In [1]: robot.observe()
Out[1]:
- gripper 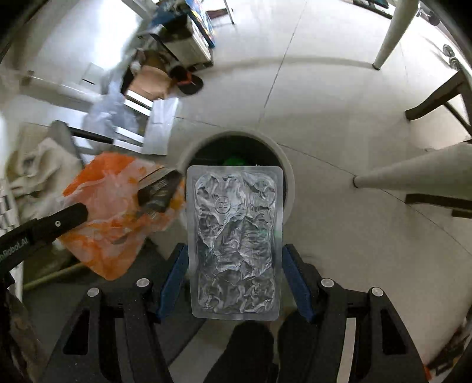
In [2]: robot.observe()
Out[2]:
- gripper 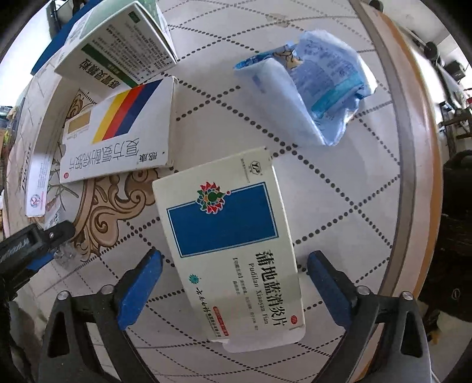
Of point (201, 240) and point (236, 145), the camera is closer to point (201, 240).
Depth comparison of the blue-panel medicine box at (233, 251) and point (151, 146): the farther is point (151, 146).
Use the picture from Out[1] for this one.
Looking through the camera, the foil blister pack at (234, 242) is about 11cm away.
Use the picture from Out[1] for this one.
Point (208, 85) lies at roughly 64cm from the camera.
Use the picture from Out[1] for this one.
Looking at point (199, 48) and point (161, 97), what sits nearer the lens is point (199, 48).
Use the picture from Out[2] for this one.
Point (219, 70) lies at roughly 13cm from the camera.
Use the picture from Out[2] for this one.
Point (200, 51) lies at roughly 13cm from the camera.
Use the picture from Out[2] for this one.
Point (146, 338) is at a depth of 16cm.
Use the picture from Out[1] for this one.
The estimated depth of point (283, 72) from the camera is 56cm.
